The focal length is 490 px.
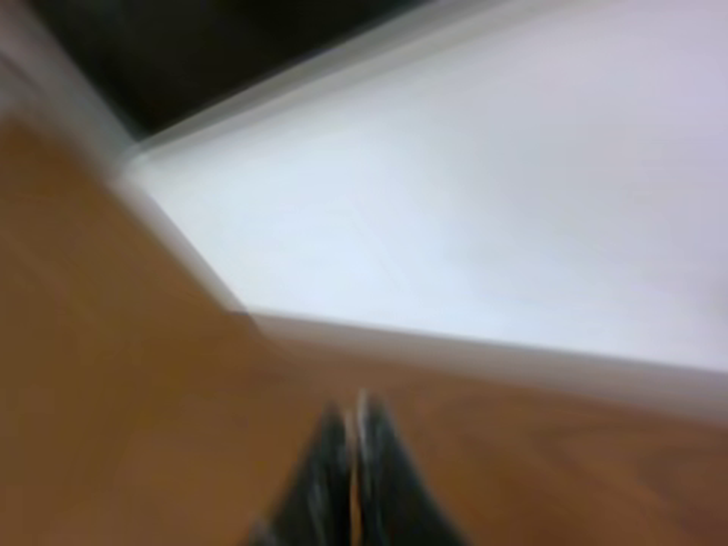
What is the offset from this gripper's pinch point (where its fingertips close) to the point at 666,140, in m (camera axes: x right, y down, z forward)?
(0.191, -0.116, 0.214)

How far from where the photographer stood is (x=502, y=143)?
1.244 feet

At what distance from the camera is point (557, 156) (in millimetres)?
360

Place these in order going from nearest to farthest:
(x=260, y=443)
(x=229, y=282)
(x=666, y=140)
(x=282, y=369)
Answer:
(x=666, y=140)
(x=260, y=443)
(x=282, y=369)
(x=229, y=282)

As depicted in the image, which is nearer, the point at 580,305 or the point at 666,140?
the point at 666,140

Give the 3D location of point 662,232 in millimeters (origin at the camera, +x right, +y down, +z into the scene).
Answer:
(208, -28, 351)

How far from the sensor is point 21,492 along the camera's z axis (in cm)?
79.7

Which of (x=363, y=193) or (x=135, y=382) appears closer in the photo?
(x=363, y=193)

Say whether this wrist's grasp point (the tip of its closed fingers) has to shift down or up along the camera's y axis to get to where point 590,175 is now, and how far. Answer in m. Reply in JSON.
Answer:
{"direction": "up", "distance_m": 0.104}

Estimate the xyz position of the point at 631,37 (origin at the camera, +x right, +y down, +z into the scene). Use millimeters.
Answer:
(153, -135, 285)

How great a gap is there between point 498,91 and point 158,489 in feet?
2.480

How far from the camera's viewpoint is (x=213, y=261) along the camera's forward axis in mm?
921

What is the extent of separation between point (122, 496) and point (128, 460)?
84 millimetres

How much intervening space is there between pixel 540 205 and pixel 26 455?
892 millimetres

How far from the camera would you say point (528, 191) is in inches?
15.53

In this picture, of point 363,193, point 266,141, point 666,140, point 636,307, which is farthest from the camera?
point 266,141

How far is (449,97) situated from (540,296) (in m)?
0.205

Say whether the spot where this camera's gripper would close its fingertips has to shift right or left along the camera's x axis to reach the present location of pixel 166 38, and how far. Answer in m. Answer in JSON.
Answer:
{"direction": "left", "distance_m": 0.229}

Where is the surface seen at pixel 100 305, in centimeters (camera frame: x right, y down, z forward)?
(-47.3, 5.8, 85.9)

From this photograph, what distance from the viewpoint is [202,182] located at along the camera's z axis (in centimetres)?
72.9

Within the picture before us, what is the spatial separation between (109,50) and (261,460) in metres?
0.615

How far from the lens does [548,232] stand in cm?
41.0

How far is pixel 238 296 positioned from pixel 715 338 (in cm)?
77.5

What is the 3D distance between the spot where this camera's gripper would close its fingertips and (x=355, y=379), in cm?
64.5

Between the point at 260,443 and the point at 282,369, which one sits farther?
the point at 282,369

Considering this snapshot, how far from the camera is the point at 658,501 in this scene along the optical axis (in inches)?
16.45

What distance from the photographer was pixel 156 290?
92.3cm
